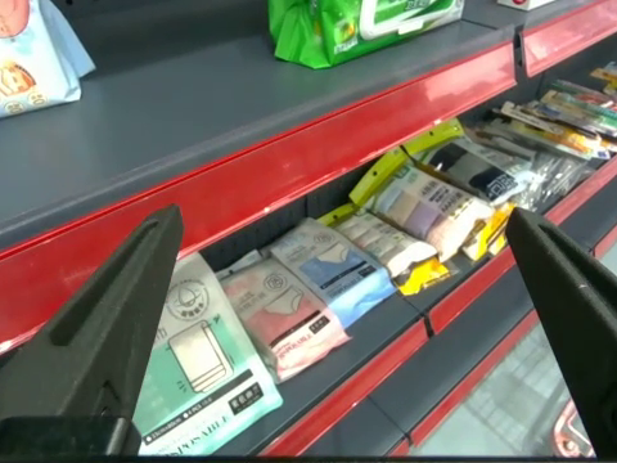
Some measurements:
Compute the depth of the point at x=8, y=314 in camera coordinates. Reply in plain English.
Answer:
The point at x=8, y=314 sits 7.5 inches from the camera.
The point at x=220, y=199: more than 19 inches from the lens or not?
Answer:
No.
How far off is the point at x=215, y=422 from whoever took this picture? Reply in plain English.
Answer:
The estimated depth of the point at x=215, y=422 from the camera is 20.0 inches.
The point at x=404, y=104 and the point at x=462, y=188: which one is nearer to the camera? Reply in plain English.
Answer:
Of the point at x=404, y=104 and the point at x=462, y=188, nearest the camera position is the point at x=404, y=104.
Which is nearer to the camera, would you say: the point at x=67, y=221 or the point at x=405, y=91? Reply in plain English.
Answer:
The nearer to the camera, of the point at x=67, y=221 and the point at x=405, y=91, is the point at x=67, y=221.
